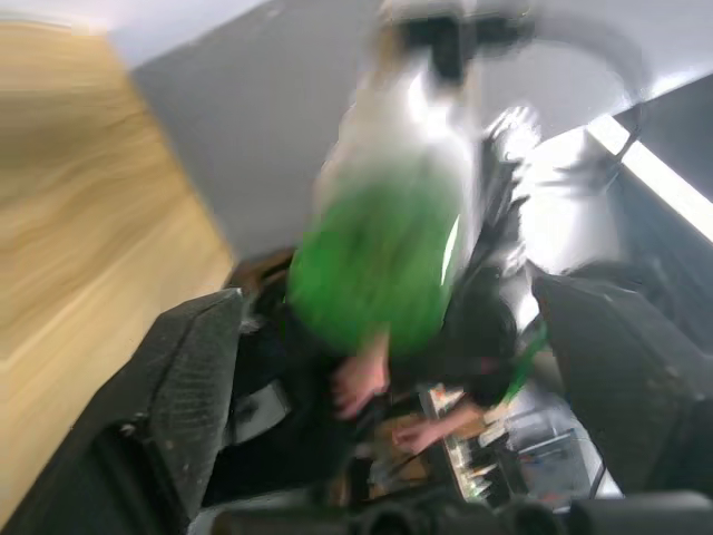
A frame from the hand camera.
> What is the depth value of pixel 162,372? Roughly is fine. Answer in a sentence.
The distance from the camera to pixel 162,372 comes out to 3 in.
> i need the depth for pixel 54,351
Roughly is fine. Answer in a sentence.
The distance from the camera to pixel 54,351 comes out to 13 in.
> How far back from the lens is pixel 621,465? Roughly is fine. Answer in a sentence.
The depth of pixel 621,465 is 3 in.
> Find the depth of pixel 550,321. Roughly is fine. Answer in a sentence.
Pixel 550,321 has a depth from the camera of 4 in.
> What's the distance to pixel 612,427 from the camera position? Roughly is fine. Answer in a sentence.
In this image, the depth of pixel 612,427 is roughly 3 in.
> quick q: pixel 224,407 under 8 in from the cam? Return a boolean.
true
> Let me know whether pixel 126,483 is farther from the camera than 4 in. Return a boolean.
false
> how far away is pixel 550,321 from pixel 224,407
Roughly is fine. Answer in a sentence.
A string stretched from pixel 224,407 to pixel 550,321 would measure 3 in.
